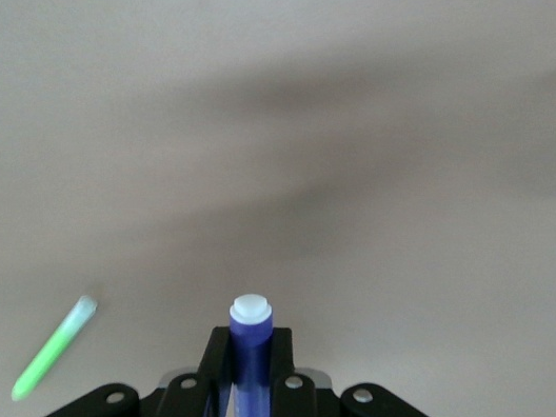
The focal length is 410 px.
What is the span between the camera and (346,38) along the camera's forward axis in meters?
0.249

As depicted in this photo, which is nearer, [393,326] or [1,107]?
[1,107]

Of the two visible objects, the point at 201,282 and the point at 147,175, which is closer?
the point at 147,175

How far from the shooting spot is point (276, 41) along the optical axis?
250 millimetres

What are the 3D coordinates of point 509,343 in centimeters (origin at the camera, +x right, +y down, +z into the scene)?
(20.3, 11.9, 36.1)

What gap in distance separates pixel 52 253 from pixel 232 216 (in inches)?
5.89

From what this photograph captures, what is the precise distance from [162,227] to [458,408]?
0.330 metres

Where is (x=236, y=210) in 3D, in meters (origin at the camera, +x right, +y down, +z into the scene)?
(-0.031, 0.001, 0.304)

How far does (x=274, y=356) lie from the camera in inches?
5.46

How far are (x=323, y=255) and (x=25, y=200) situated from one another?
22.9cm

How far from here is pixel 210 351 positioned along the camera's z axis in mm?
142

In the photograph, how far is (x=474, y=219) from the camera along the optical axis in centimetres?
30.5

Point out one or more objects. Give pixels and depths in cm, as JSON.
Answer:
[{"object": "green pen", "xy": [55, 349], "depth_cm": 35.7}, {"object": "purple pen", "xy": [249, 344], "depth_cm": 14.9}]

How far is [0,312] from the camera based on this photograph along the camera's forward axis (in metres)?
0.351

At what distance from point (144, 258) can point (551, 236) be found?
0.316 m

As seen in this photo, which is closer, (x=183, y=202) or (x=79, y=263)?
(x=183, y=202)

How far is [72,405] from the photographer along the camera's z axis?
10.8 cm

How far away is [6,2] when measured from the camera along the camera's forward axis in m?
0.242
